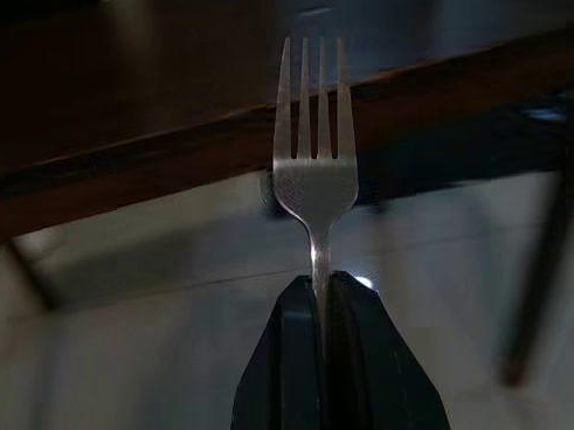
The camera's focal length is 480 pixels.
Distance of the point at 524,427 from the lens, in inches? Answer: 31.7 inches
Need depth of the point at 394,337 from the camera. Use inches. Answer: 3.4 inches
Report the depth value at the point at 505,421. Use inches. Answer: 32.1 inches
